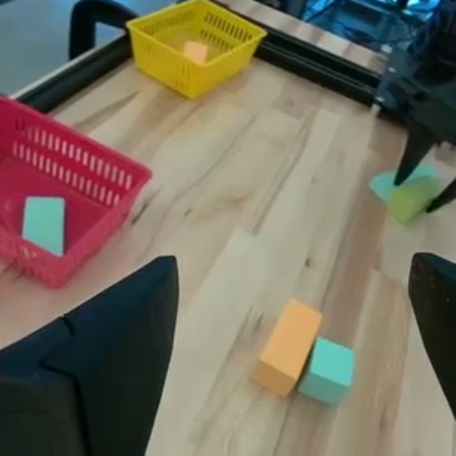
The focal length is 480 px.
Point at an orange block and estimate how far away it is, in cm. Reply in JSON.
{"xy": [282, 358], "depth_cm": 32.9}
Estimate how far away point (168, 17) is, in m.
0.61
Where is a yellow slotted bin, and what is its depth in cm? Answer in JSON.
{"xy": [196, 20], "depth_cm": 66.2}
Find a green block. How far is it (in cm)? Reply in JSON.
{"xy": [329, 375], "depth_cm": 32.7}
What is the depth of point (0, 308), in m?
0.33
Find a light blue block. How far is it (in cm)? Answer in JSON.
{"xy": [382, 183], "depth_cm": 53.1}
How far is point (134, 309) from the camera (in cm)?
7.8
